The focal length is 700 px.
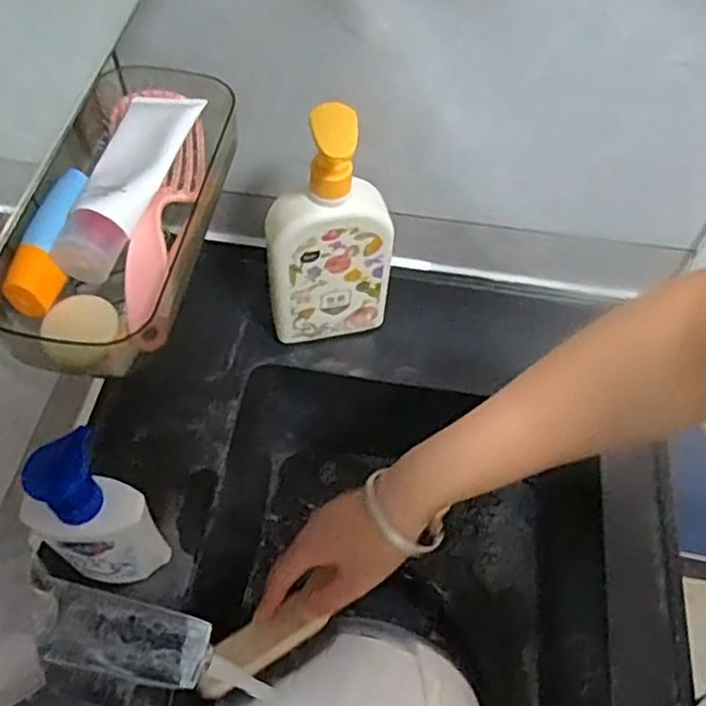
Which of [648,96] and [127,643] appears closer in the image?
[127,643]

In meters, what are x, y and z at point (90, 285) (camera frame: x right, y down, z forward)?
(-0.173, -0.044, 0.460)

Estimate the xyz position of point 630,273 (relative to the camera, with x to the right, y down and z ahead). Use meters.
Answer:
(0.266, -0.077, 0.669)

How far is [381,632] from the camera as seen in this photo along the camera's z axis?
0.51m

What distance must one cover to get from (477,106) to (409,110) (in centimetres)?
5.3

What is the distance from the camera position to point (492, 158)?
0.58 metres

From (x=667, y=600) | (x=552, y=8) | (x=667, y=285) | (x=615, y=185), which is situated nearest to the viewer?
(x=667, y=285)

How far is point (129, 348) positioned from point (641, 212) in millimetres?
449

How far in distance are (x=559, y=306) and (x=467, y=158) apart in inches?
7.79

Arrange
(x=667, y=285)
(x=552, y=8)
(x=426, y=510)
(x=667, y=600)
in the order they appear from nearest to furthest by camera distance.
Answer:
1. (x=667, y=285)
2. (x=426, y=510)
3. (x=552, y=8)
4. (x=667, y=600)

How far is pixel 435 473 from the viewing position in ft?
1.42

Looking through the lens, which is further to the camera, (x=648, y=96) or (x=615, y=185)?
(x=615, y=185)

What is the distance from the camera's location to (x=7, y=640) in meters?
0.32

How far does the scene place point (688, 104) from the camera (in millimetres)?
523

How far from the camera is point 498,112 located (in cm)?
54.1

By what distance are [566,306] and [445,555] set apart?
272 mm

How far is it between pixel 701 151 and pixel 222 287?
43.3 cm

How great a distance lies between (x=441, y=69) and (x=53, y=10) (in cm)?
29.7

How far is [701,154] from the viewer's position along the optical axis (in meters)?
0.56

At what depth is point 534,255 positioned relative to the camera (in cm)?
67.0

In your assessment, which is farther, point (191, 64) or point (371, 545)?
point (191, 64)

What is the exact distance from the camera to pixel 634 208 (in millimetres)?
612

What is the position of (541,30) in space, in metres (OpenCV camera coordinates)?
(0.132, -0.226, 0.488)
